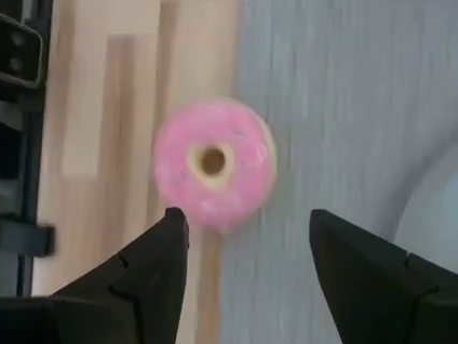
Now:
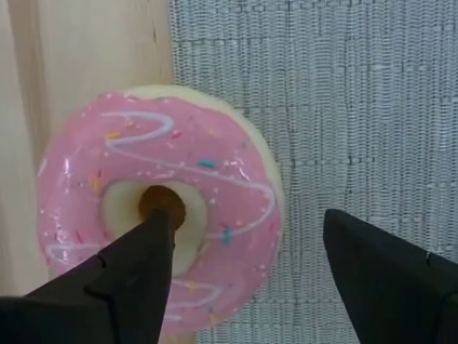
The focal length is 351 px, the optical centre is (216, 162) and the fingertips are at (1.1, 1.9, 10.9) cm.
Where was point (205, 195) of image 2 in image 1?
[234, 149]
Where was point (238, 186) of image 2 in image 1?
[250, 145]
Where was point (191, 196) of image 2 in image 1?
[228, 149]
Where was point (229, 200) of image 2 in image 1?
[245, 152]
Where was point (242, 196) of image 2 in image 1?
[252, 150]
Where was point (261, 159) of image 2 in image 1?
[264, 134]
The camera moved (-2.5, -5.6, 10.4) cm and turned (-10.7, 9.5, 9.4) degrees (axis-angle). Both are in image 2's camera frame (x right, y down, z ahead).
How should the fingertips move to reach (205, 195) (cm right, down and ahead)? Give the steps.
Same point in image 1: (234, 149)
Lens distortion: small
Without the rotation = (234, 149) rotated by (10.7, -9.5, -9.4) degrees = (167, 84)
Parallax in y = 84 - 195 = -111 px
Pixels from centre = 84 - 162 = -78 px
Depth = (focal length * move down - pixels from centre * move ahead) / parallax = (351 * (-5.6) - (-78) * 10.4) / (-111) = (-1965.6 - (-811.2)) / (-111) = -1154.4 / (-111) = 10.4 cm
Right of the camera = (x - centre x) * depth / focal length = (205 - 216) * 10.4 / 351 = -0.3 cm
Down from the camera = (y - centre y) * depth / focal length = (195 - 162) * 10.4 / 351 = 1.0 cm
From the fingertips = (right, down, depth) - fingertips = (-0.3, 1.0, 10.4) - (1.1, 1.9, 10.9) = (-1.4, -0.9, -0.5) cm
Between the fingers? yes
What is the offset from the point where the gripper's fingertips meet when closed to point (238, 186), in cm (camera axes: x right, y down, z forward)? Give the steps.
Same point in image 1: (250, 145)
Lens distortion: small
Without the rotation = (250, 145) rotated by (10.7, -9.5, -9.4) degrees = (183, 77)
Parallax in y = 77 - 186 = -109 px
Pixels from centre = 77 - 162 = -85 px
Depth = (focal length * move down - pixels from centre * move ahead) / parallax = (351 * (-5.6) - (-85) * 10.4) / (-109) = (-1965.6 - (-884)) / (-109) = -1081.6 / (-109) = 9.9 cm
Right of the camera = (x - centre x) * depth / focal length = (238 - 216) * 9.9 / 351 = 0.6 cm
Down from the camera = (y - centre y) * depth / focal length = (186 - 162) * 9.9 / 351 = 0.7 cm
From the fingertips = (right, down, depth) - fingertips = (0.6, 0.7, 9.9) - (1.1, 1.9, 10.9) = (-0.5, -1.2, -1.0) cm
Between the fingers? maybe
